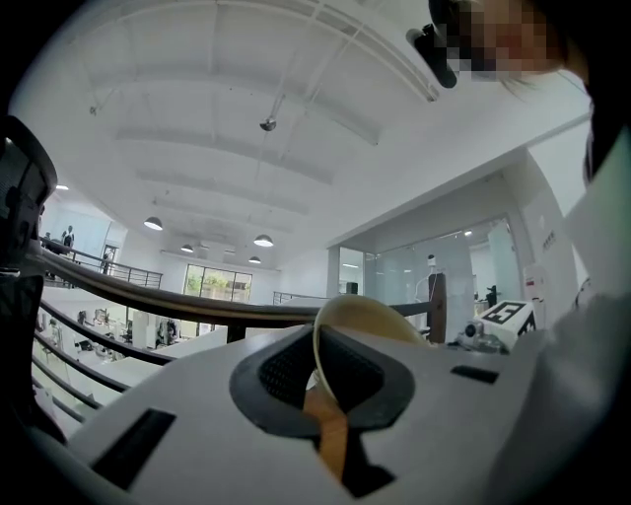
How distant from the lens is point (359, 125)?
2.051m

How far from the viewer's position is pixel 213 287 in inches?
224.44

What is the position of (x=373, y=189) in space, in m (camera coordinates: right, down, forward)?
(0.970, -1.044, 2.270)

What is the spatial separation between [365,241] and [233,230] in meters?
5.107

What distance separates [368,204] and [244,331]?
8.067ft

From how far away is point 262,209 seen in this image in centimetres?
467.8

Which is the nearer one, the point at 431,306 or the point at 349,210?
the point at 431,306

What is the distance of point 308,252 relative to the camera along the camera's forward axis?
4833 millimetres

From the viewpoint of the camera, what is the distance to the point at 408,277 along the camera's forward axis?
3465 mm

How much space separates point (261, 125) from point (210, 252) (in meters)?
5.827

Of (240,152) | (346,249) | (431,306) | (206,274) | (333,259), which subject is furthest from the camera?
(206,274)

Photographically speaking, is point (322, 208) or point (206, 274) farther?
point (206, 274)

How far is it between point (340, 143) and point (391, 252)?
3192 millimetres

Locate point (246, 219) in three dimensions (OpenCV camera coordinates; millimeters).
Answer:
(-2499, -1233, 5167)

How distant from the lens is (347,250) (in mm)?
4452

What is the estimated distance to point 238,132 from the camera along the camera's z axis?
2284 millimetres

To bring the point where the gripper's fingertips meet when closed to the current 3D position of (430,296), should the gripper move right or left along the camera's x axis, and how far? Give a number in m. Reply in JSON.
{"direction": "right", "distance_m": 1.186}

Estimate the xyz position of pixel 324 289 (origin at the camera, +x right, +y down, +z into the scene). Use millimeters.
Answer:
(256, 920, 3647)

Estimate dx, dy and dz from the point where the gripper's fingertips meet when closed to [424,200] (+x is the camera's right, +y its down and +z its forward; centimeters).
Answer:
(136.6, -70.6, 145.3)

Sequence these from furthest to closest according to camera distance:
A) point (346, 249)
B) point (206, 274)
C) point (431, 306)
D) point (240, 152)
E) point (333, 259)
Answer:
point (206, 274), point (346, 249), point (333, 259), point (240, 152), point (431, 306)

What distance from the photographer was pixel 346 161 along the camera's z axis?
2971 millimetres

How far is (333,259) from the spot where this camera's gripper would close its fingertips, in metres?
3.767

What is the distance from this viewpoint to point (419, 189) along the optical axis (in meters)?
1.499

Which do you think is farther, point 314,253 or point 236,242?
point 236,242

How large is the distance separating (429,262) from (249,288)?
655.7 centimetres

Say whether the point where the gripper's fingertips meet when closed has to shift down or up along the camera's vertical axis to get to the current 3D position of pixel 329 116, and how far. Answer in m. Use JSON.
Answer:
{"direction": "up", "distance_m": 2.201}

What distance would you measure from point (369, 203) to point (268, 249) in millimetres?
5344
